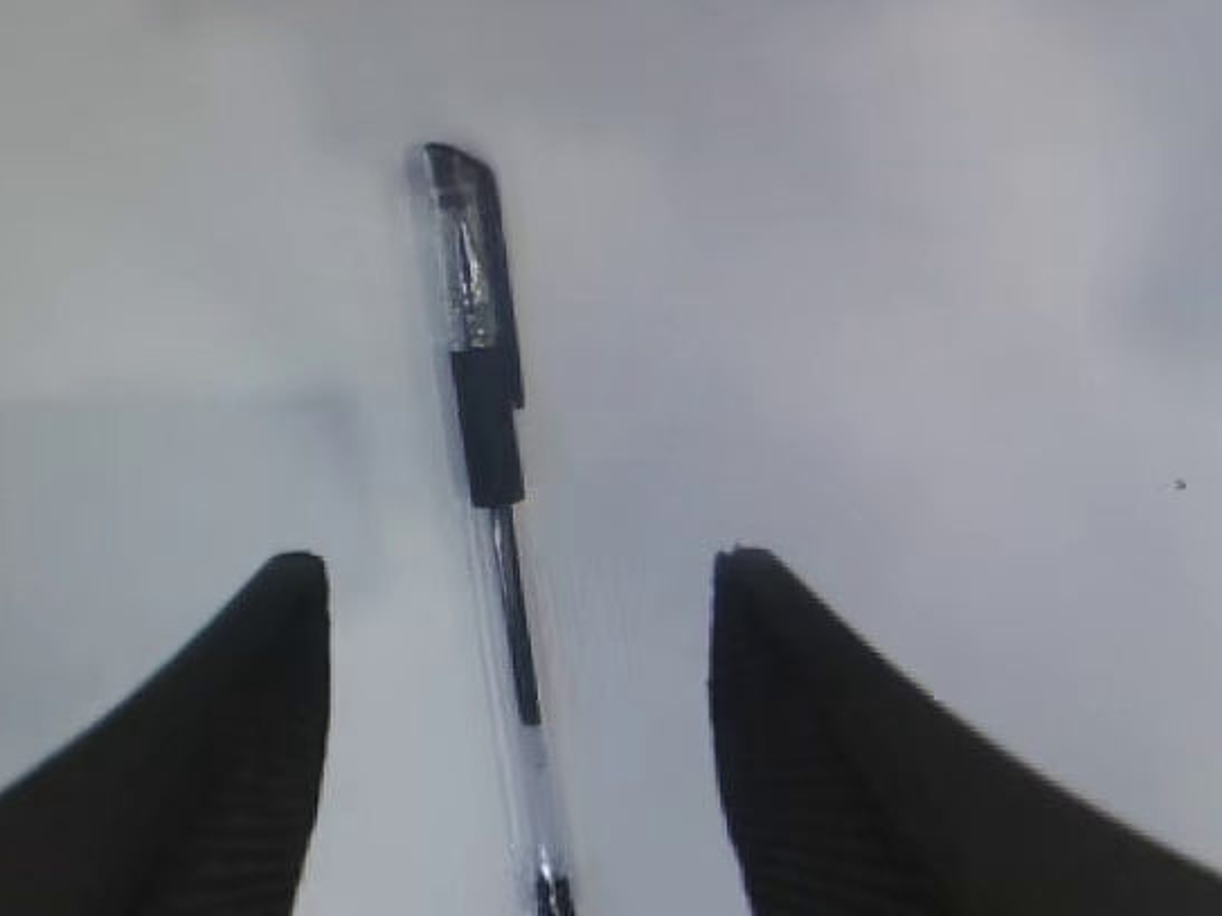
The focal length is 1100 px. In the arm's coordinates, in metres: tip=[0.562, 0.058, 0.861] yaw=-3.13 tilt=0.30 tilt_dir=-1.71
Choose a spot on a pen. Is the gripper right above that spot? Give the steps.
Pen: at (482, 421)
Where the gripper would land: (496, 482)
Error right in the image ≈ -0.003 m
Error up in the image ≈ 0.011 m
Image right, in the arm's axes = (cos(yaw), sin(yaw)) = (cos(-3.13), sin(-3.13)) = (-1.000, -0.012)
Image up, in the arm's axes = (-sin(yaw), cos(yaw)) = (0.012, -1.000)
Move = error right × image right + error up × image up = -0.003 × (-1.000, -0.012) + 0.011 × (0.012, -1.000) = (0.003, -0.011) m
New position = tip + move = (0.562, 0.058) + (0.003, -0.011) = (0.565, 0.047) m
Length of the move = √(0.003² + (-0.011)²) = 0.011 m
Lined up (within 0.02 m)? 0.011 < 0.02, so yes
